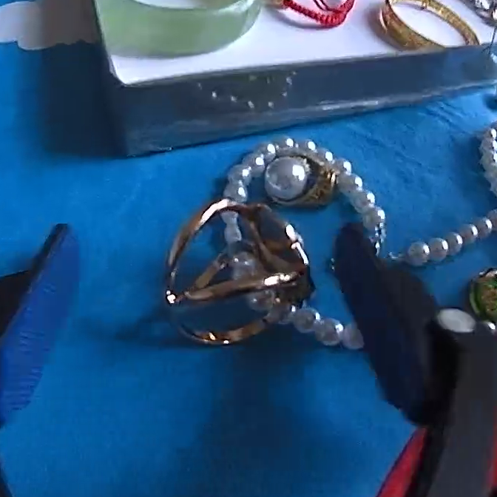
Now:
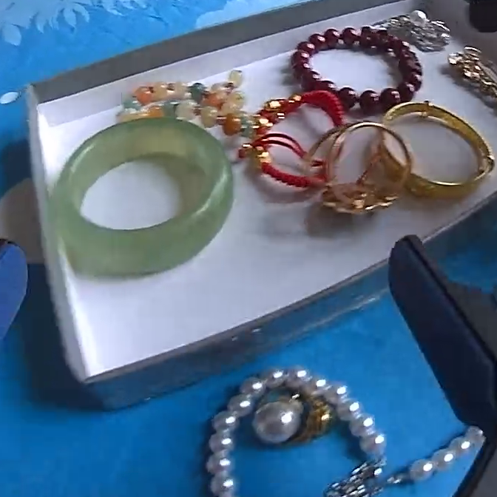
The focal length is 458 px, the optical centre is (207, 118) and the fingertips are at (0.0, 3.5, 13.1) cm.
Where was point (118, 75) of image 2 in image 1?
out of view
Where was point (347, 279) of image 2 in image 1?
[360, 56]
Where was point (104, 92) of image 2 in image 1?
out of view
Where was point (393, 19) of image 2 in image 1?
out of view
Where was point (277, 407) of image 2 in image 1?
[289, 161]
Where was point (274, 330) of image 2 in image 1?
[287, 100]
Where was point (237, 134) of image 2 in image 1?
out of view
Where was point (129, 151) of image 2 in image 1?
out of view
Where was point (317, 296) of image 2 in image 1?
[330, 64]
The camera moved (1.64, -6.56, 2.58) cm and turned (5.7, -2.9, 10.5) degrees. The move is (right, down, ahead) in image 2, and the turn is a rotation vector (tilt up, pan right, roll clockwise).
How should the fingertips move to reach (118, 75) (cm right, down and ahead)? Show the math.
In image 1: out of view, so can't triangulate
Depth by eye ≈ 25.2 cm
Right of the camera = (x − centre x) × depth ÷ focal length = (118 − 207) × 25.2 ÷ 458 = -4.9 cm
Down from the camera = (y − centre y) × depth ÷ focal length = (75 − 118) × 25.2 ÷ 458 = -2.4 cm
Offset = (right, down, depth) − fingertips = (-4.9, -2.4, 25.2) − (0.0, 3.5, 13.1) = (-4.9, -5.9, 12.1) cm
Between the fingers? no
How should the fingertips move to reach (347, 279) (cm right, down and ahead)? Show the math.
In image 1: (360, 56)
Lens distortion: too large to triangulate
Depth by eye ≈ 12.7 cm
Right of the camera ≈ 4.2 cm
Down from the camera ≈ 4.9 cm
Offset = (right, down, depth) − fingertips = (4.2, 4.9, 12.7) − (0.0, 3.5, 13.1) = (4.2, 1.4, -0.4) cm
Between the fingers? maybe
